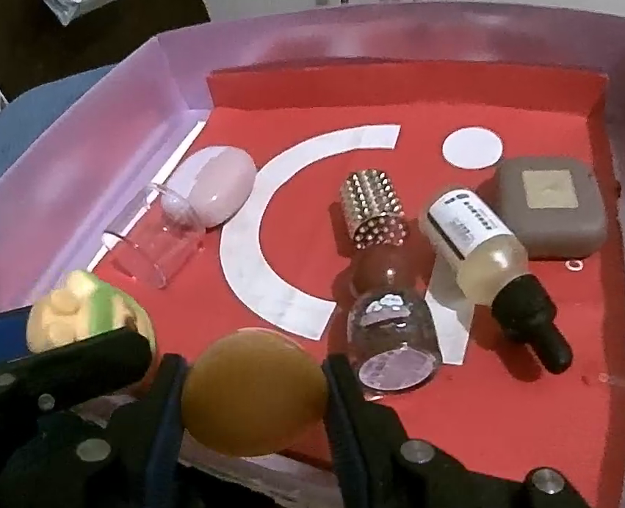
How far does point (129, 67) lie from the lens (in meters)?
0.26

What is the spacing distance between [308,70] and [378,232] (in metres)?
0.13

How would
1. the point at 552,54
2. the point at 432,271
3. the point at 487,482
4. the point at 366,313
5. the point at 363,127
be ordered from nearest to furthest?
the point at 487,482 < the point at 366,313 < the point at 432,271 < the point at 552,54 < the point at 363,127

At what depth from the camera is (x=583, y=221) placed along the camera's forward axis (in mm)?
154

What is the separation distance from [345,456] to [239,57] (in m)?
0.26

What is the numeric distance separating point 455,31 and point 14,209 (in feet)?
0.84

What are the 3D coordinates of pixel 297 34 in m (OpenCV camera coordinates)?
(-0.006, -0.131, 0.247)

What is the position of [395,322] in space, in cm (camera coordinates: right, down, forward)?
(2.6, 2.1, 13.7)

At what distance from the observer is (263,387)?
104 millimetres

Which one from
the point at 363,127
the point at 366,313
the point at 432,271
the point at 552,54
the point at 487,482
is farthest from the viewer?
the point at 363,127

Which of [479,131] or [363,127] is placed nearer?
[479,131]

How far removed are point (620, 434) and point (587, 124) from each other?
165 millimetres

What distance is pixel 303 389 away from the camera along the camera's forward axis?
107mm

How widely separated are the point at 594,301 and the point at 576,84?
0.12 m

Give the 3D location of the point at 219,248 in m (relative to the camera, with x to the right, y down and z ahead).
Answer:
(-0.046, -0.003, 0.219)

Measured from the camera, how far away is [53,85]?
508mm

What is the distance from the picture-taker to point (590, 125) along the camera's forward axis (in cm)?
20.5

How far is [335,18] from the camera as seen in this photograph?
0.760 ft

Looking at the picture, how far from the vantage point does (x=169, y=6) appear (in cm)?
122.4

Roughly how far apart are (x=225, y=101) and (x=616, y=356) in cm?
27.8

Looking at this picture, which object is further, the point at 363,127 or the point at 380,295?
the point at 363,127

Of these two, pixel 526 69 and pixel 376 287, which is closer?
pixel 376 287

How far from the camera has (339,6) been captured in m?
0.23
